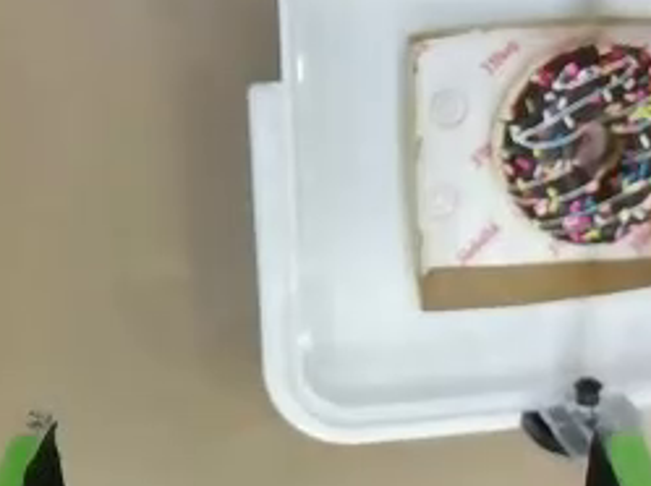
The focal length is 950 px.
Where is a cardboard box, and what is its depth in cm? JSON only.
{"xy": [482, 257], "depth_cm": 45.1}
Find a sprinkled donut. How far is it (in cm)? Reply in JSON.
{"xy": [594, 145], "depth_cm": 41.1}
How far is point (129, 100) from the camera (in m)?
0.430
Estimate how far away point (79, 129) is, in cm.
43.2
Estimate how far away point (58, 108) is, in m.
0.428
